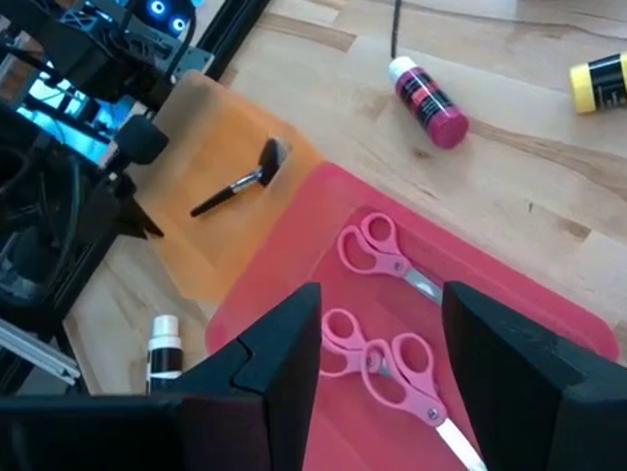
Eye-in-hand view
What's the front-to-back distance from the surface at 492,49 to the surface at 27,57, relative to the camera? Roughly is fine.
Around 99 cm
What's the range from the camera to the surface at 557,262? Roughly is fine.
Around 28 cm
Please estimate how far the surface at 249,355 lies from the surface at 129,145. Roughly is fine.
Around 41 cm
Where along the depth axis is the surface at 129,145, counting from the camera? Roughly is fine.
Around 43 cm
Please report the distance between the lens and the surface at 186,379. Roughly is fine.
Around 6 cm
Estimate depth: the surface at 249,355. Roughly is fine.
Around 7 cm
